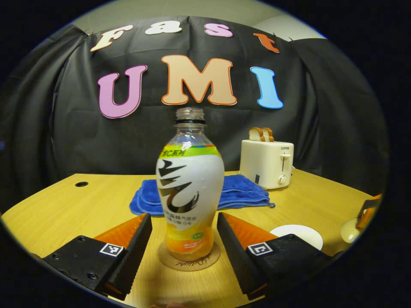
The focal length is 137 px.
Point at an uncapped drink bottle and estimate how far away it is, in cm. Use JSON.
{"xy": [190, 179], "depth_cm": 9.7}
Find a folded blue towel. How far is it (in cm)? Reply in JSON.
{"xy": [242, 193], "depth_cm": 29.2}
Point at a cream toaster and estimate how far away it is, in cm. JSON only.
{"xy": [266, 163], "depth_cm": 33.6}
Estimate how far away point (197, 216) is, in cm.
10.6
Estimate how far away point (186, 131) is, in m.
0.113
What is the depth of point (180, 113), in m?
0.116
